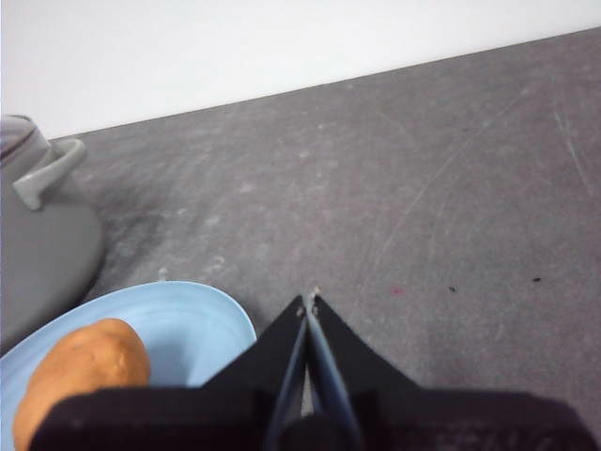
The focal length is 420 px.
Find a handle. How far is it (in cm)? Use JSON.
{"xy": [30, 187], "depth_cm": 30.3}
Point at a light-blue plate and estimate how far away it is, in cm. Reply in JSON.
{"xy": [192, 329], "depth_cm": 30.5}
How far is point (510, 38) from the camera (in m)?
0.66
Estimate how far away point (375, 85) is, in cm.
66.8
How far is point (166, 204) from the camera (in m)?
0.49
